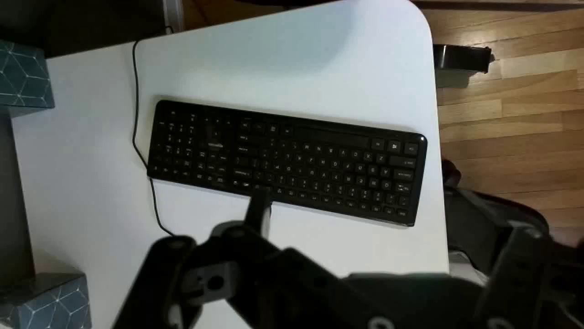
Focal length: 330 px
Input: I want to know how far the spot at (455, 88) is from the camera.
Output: 1.115 meters
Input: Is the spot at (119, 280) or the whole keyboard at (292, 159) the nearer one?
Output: the whole keyboard at (292, 159)
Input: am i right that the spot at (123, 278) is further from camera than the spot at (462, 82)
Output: nope
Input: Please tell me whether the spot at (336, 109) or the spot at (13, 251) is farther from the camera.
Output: the spot at (13, 251)
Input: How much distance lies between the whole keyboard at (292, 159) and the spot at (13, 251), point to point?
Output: 0.595 meters
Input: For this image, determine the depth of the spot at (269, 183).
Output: 0.539 meters
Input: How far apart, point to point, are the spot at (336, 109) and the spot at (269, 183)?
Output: 0.158 meters
